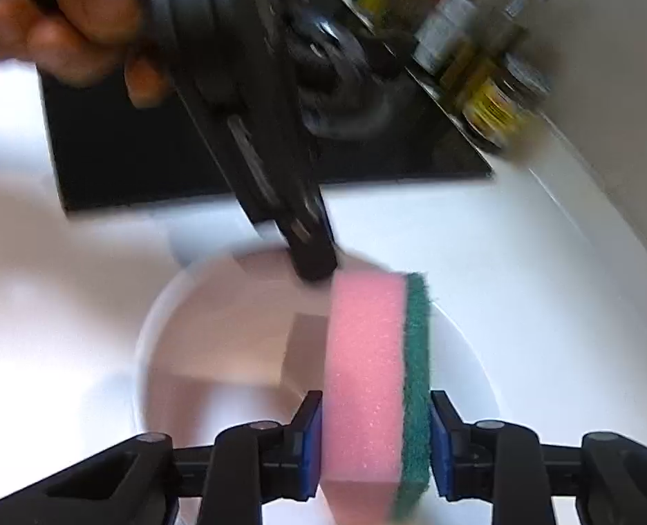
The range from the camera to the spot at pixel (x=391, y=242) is 39.1cm.
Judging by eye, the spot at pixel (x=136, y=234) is 29.5cm from the camera.
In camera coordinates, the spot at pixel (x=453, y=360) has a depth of 23.5cm.
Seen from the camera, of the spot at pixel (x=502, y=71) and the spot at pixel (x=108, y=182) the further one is the spot at pixel (x=502, y=71).
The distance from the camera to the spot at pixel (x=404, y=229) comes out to 40.8cm.
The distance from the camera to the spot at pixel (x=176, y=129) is 35.6cm.
